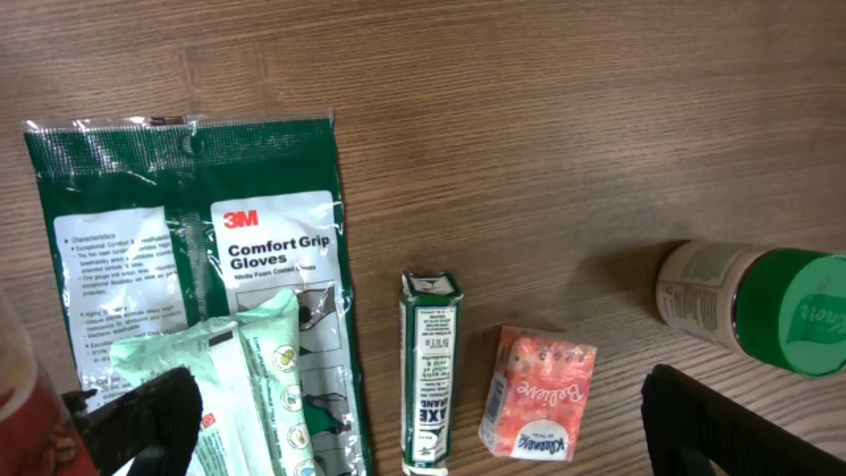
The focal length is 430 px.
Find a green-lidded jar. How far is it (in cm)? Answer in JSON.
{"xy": [754, 298], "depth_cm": 22.5}
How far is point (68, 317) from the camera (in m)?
0.202
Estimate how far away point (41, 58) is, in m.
0.204
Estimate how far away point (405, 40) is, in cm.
24.3
